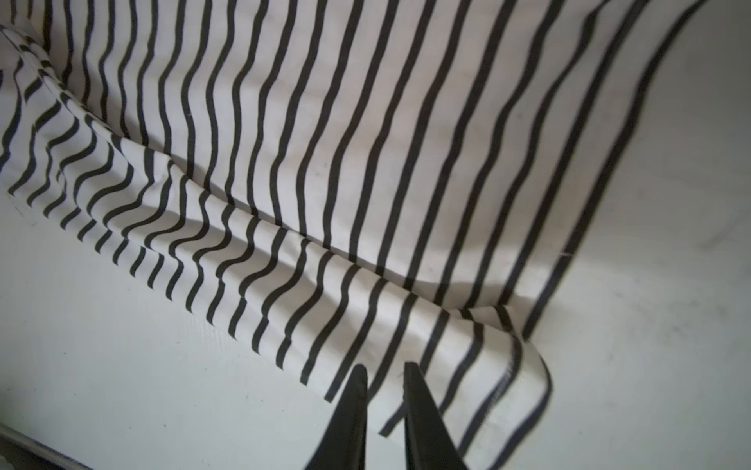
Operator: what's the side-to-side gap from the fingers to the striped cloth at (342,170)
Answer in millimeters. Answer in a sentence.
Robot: To be in line with the striped cloth at (342,170), the fingertips should slide 22 mm left.
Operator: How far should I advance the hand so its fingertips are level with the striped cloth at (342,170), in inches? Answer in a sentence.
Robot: In the gripper's forward direction, the gap from the tips to the striped cloth at (342,170) measures 3.5 in.
